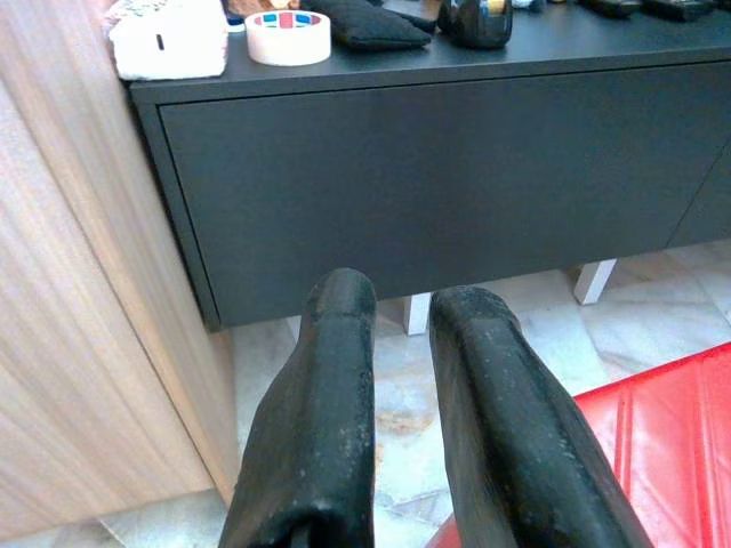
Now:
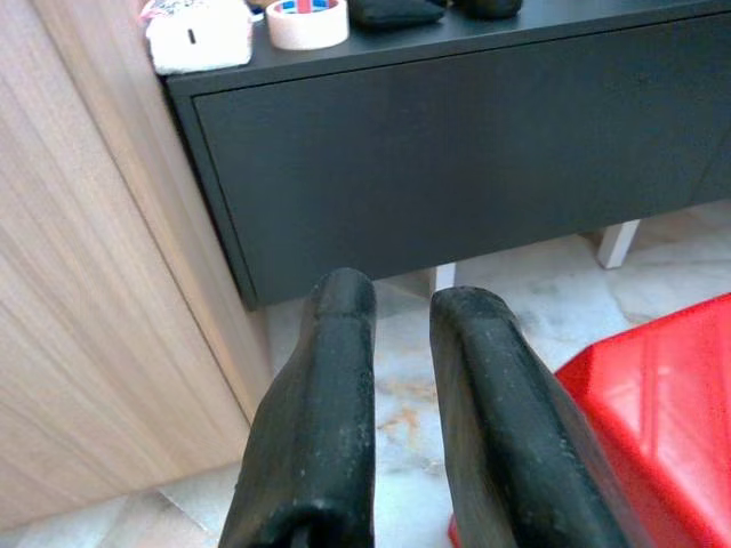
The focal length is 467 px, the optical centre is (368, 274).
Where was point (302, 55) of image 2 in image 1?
[282, 70]
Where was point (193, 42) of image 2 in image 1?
[161, 49]
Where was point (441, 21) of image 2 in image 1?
[427, 46]
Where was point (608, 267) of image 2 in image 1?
[584, 303]
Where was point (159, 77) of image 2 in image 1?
[122, 82]
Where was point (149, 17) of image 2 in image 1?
[115, 18]
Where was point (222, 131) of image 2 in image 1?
[188, 144]
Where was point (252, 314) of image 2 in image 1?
[215, 335]
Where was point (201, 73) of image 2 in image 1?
[170, 81]
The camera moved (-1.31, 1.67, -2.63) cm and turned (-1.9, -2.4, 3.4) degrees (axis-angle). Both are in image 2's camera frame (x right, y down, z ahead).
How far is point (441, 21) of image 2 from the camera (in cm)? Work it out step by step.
Same point in image 1: (427, 46)
Lens distortion: small
Corrected for the turn = (427, 46) rotated by (1.9, 2.4, -3.4) degrees = (434, 21)
Disparity in x = 434 - 441 = -7 px, too small to triangulate
Depth ≈ 55.1 cm
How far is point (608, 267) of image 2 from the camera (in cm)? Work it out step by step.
Same point in image 1: (584, 303)
Lens distortion: small
Corrected for the turn = (584, 303) rotated by (1.9, 2.4, -3.4) degrees = (609, 274)
Disparity in y = 274 - 267 = 7 px, too small to triangulate
Depth ≈ 99.4 cm
